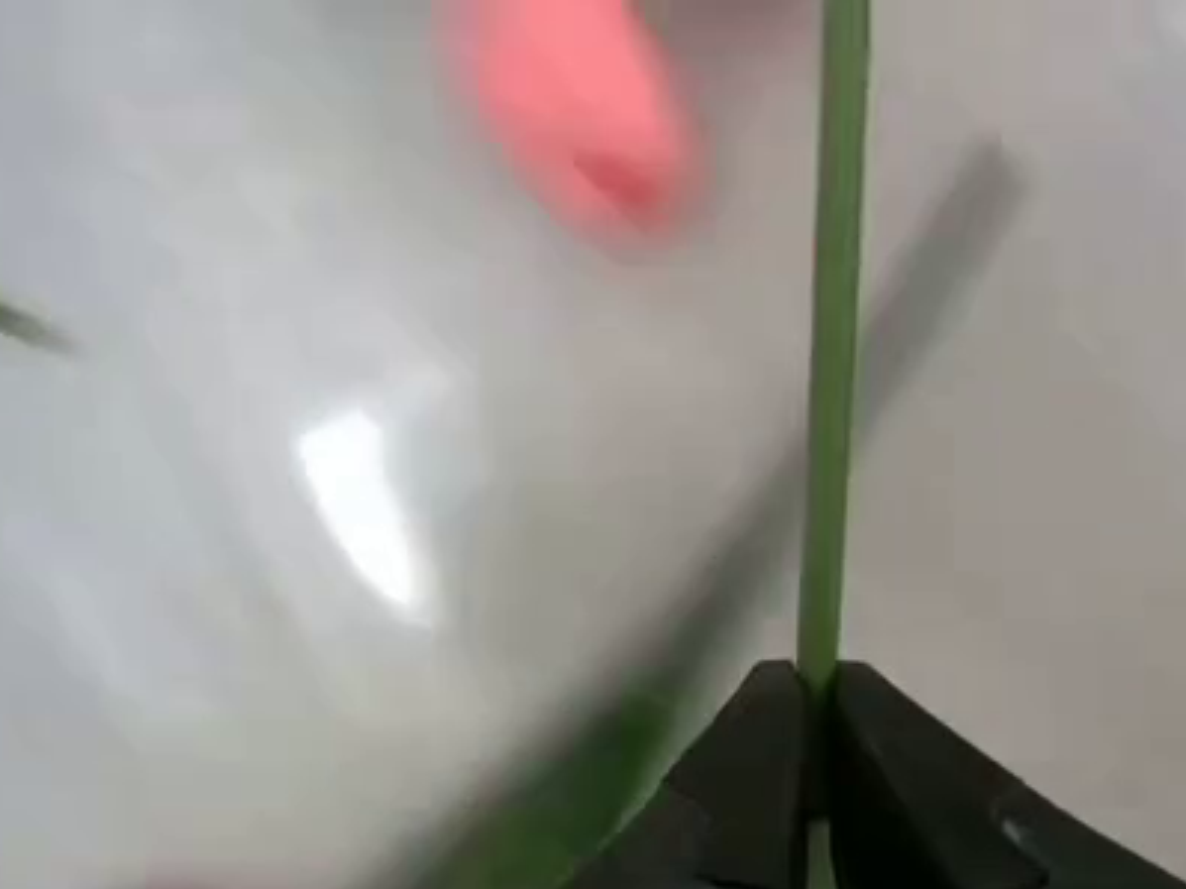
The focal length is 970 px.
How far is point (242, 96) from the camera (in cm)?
17.7
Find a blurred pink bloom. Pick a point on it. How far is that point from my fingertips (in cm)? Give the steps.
Where the fingertips would meet: pixel (815, 713), depth: about 11.0 cm
Blurred pink bloom: pixel (569, 111), depth: about 15.6 cm
Ahead = object depth - fingertip depth = 15.6 - 11.0 = 4.6 cm
Right of the fingertips: about -3.6 cm
Down from the fingertips: about -9.0 cm
Distance = sqrt(ahead^2 + right^2 + down^2) = sqrt(4.6^2 + (-3.6)^2 + (-9.0)^2) = 10.7 cm
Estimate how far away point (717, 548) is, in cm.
19.3
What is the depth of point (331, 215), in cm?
18.0
